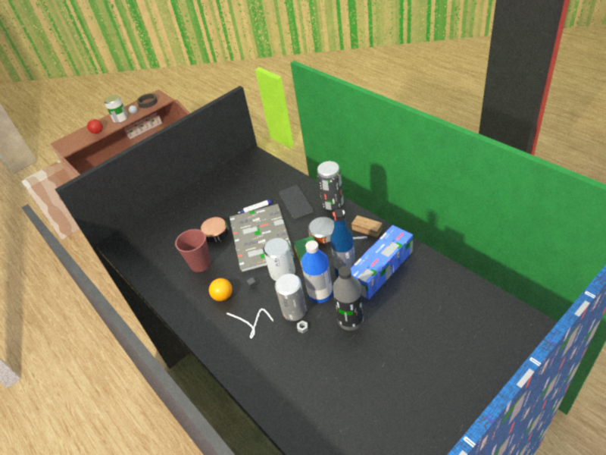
(1) Which lies at a shorter distance from the camera: the bottle at (342,243) or the phone at (295,202)?
Solution: the bottle
(2) Distance of the surface at (462,228) relative to the book at (257,234)?
Solution: roughly 0.69 m
(3) distance from camera to the marker at (255,206)?
Solution: roughly 1.66 m
(4) Which lies at the greater depth: the surface at (353,299) or the book at (257,234)?
Solution: the book at (257,234)
